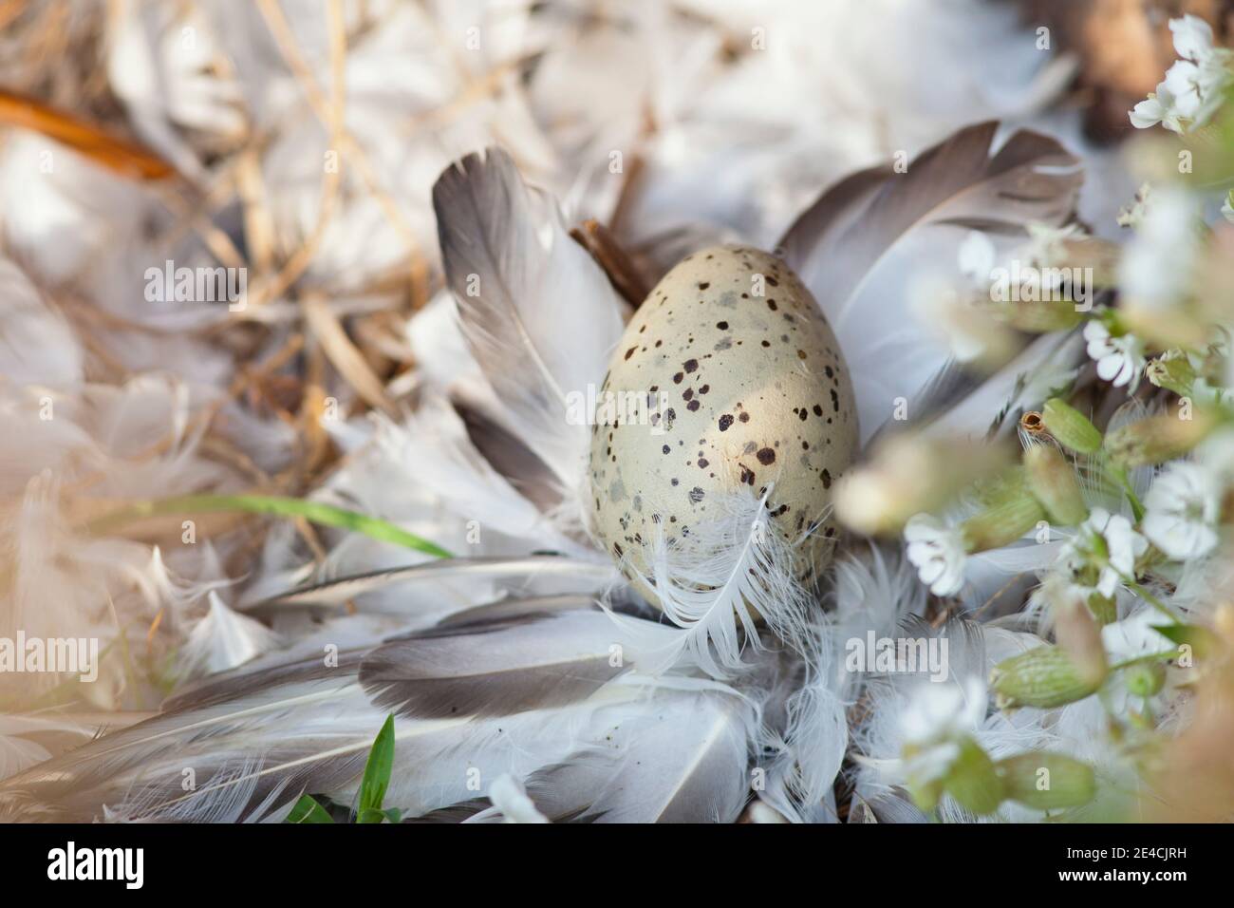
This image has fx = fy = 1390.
the flower bud at pixel [907, 481] longest visible dimension (cm): 2.4
the green seed pod at pixel [1040, 680] width (real) (cm): 0.9
the green seed pod at pixel [1040, 680] tip-to-tip length (cm): 1.6
object width the flower bud at pixel [907, 481] (cm): 1.2
the speckled egg width (real) (cm): 4.5
straight-line distance the flower bud at pixel [907, 481] to the speckled egg at pixel [723, 409] (cm): 5.0
longest side of the small white flower at pixel [1161, 251] (cm): 1.5
the speckled egg max extent (cm): 6.3
